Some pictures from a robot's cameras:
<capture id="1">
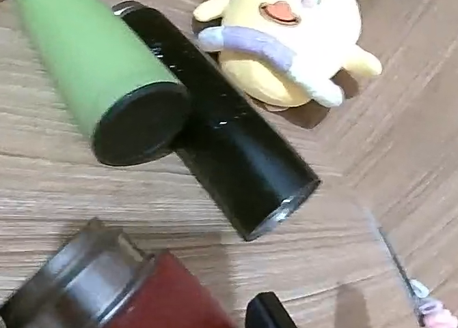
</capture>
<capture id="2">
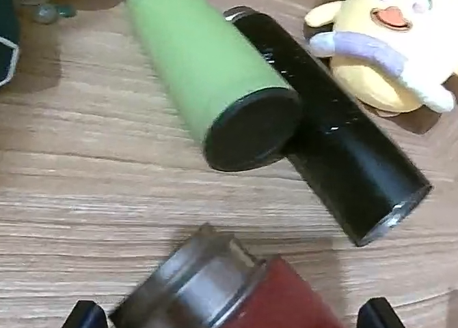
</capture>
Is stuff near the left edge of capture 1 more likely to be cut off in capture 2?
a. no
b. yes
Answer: a
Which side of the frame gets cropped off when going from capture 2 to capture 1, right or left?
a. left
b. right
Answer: a
